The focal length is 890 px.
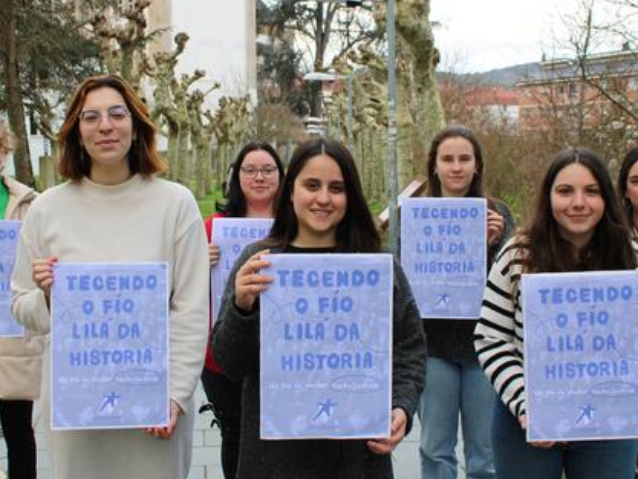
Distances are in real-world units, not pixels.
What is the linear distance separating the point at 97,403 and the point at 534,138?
67.1 ft

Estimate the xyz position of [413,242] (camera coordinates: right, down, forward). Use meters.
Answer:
(0.43, 0.01, 4.03)

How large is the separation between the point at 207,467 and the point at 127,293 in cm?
296

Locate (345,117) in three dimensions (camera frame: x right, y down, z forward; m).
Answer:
(1.05, -4.96, 36.10)

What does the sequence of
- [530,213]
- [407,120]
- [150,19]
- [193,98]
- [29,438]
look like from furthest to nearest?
[150,19], [193,98], [407,120], [29,438], [530,213]

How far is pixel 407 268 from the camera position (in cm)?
400

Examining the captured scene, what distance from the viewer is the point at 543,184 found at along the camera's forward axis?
3053mm

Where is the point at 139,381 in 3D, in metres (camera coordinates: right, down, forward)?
(-0.56, 0.44, 2.80)

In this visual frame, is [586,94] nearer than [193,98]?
Yes

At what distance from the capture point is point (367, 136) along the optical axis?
33.2 m

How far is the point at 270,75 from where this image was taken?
179 feet

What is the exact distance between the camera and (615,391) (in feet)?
9.19

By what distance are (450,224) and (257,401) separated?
154 cm

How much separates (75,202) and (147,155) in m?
0.28

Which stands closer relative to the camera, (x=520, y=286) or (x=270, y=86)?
(x=520, y=286)

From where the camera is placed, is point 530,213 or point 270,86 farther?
point 270,86

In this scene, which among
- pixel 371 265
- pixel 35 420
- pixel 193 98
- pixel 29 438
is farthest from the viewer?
pixel 193 98

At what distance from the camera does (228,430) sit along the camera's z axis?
4.08 meters

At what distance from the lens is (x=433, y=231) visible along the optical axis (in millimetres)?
4017

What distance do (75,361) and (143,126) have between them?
82 centimetres

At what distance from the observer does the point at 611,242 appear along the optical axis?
2.98 m

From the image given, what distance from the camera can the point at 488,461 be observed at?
12.8 ft

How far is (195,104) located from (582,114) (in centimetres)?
1952
